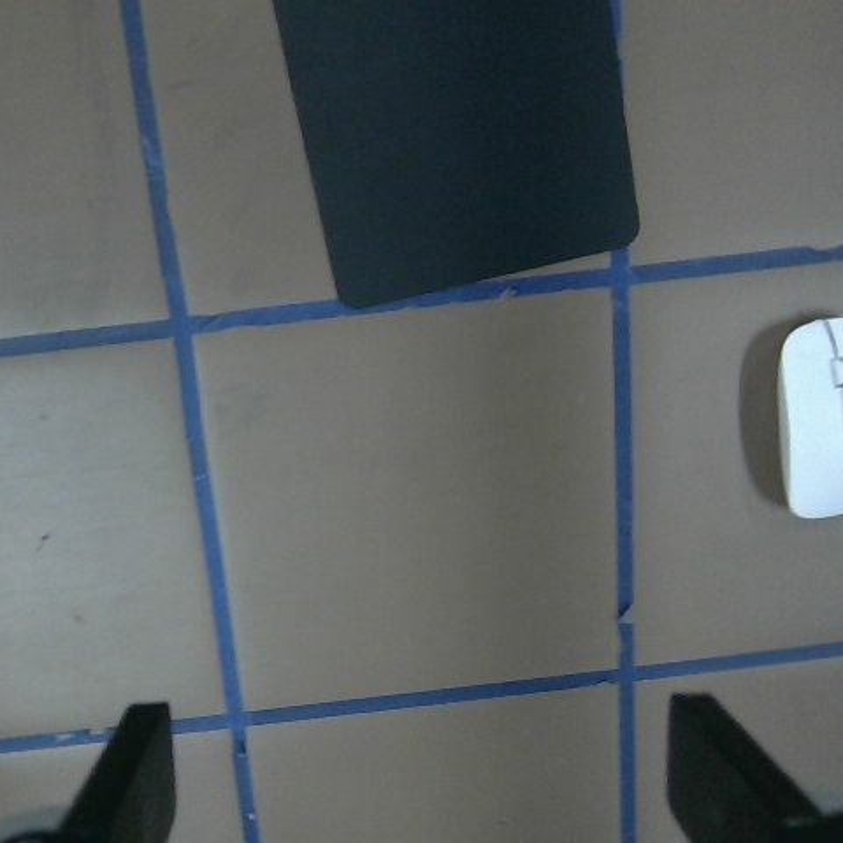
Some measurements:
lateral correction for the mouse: 24.4 cm right
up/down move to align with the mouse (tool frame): 5.0 cm up
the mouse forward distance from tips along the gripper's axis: 28.6 cm
